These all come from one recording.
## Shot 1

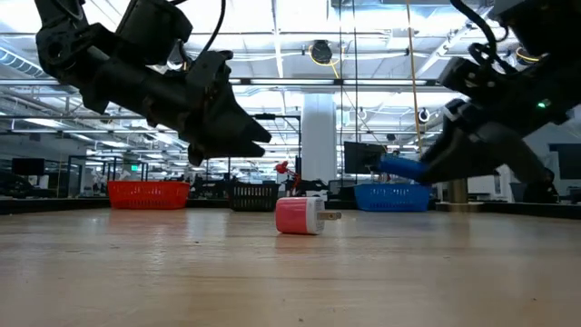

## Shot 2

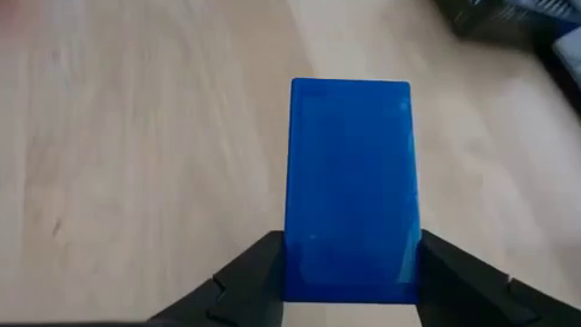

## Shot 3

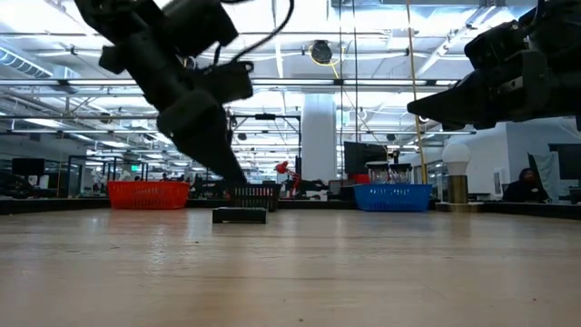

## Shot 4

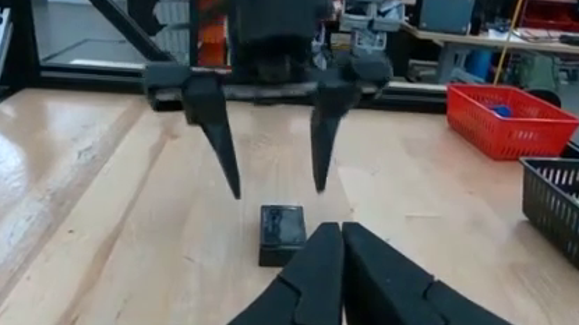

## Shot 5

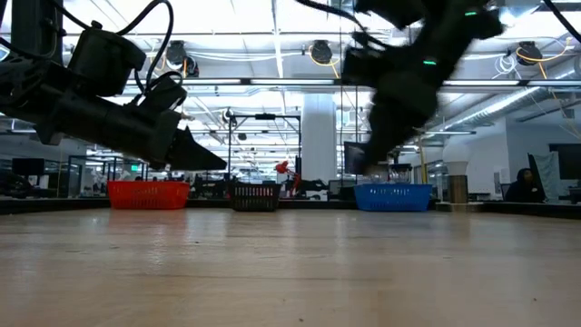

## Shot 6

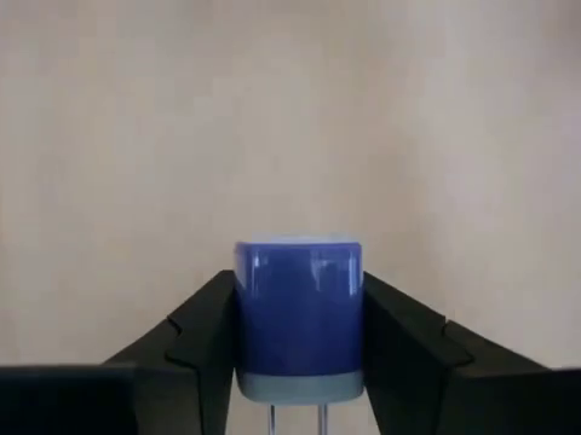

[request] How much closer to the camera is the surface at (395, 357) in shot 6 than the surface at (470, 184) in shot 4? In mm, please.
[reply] 392 mm
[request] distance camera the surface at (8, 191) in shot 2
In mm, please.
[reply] 134 mm
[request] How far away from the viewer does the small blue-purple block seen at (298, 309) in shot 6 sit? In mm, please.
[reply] 84 mm
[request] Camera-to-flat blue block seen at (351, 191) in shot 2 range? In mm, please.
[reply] 99 mm
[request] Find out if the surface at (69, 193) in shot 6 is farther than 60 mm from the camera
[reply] yes
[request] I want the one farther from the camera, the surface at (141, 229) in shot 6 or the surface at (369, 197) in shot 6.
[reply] the surface at (369, 197) in shot 6
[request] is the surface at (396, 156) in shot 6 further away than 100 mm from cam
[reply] yes
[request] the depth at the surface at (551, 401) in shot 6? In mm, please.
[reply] 44 mm
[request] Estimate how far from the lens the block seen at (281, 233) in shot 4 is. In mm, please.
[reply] 336 mm
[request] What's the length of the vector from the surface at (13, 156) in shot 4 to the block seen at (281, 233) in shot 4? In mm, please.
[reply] 294 mm
